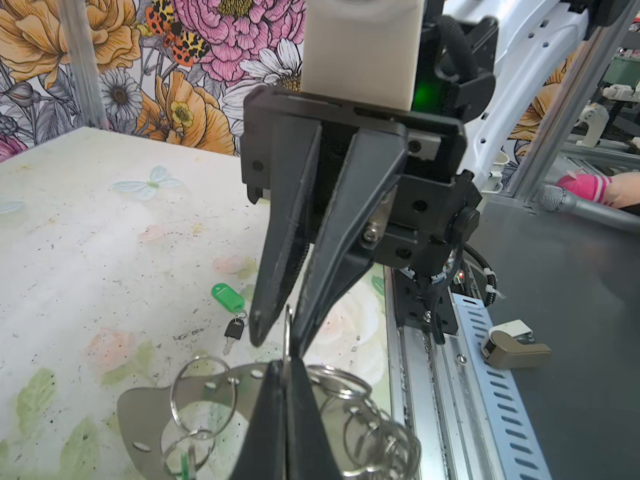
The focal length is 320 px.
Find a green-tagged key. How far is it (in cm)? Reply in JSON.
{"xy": [227, 296], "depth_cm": 38.9}
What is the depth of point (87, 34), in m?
0.751
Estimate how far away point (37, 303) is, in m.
0.357
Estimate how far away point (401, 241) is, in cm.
15.3
